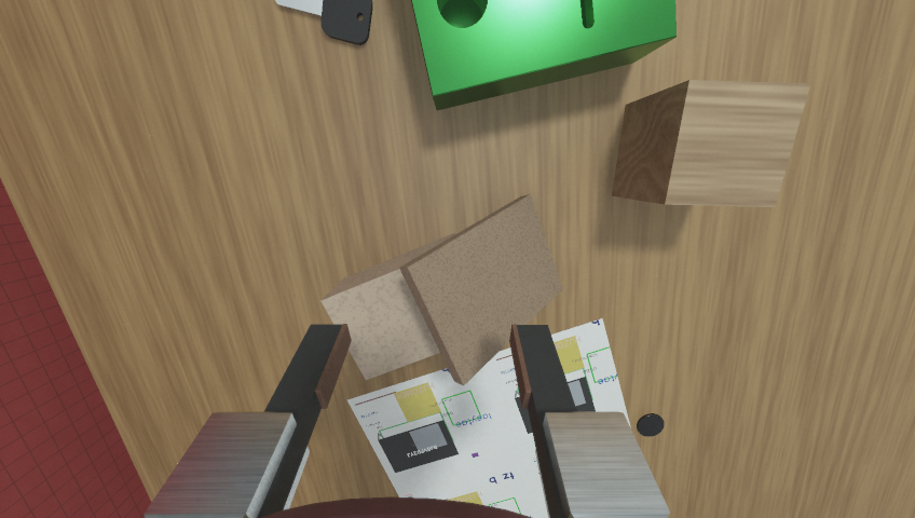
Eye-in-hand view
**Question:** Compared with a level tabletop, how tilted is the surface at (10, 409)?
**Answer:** About 90 deg.

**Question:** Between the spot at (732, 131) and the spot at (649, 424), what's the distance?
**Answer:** About 228 mm.

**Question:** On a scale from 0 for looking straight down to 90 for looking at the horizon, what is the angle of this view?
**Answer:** About 16 deg.

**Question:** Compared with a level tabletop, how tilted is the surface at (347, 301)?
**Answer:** About 0 deg.

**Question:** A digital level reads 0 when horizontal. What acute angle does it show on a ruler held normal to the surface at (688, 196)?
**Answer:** About 90 deg.

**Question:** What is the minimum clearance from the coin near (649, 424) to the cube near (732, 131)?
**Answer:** About 175 mm.

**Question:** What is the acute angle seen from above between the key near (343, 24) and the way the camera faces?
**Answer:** About 76 deg.

